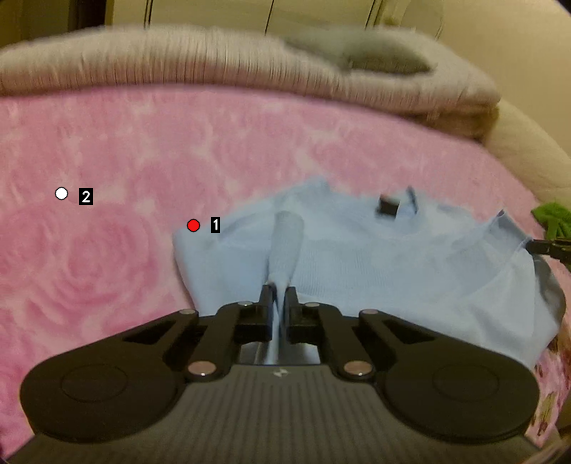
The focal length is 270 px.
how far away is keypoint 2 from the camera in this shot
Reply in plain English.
Approximately 22.3 cm.
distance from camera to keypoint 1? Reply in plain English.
Maybe 24.0 cm.
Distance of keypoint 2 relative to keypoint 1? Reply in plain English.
My estimate is 17.3 cm.
